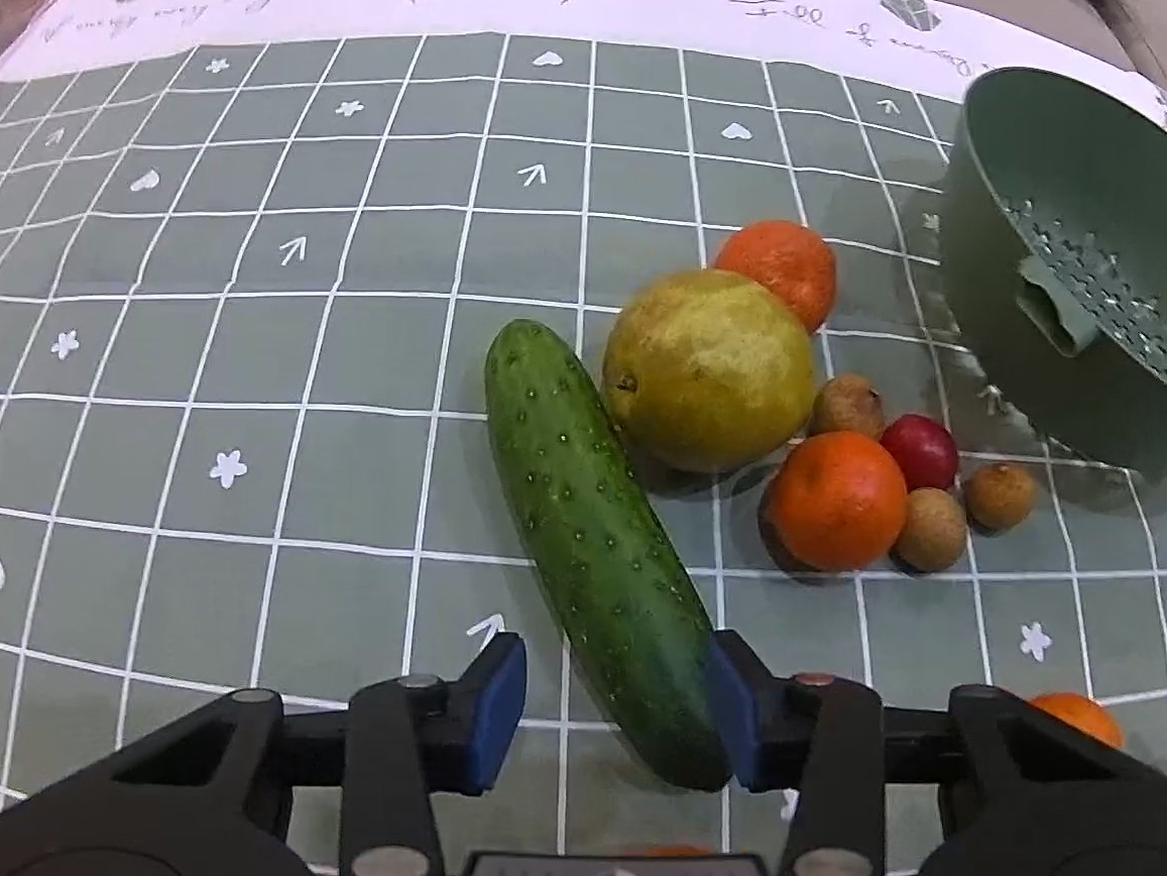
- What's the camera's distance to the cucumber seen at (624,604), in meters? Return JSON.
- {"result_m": 0.19}
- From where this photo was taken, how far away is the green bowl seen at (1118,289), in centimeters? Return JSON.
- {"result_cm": 32}
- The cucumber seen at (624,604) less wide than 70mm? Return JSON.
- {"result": true}
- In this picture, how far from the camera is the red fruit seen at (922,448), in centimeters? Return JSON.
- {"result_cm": 24}
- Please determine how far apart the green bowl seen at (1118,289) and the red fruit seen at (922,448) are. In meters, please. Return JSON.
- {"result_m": 0.20}
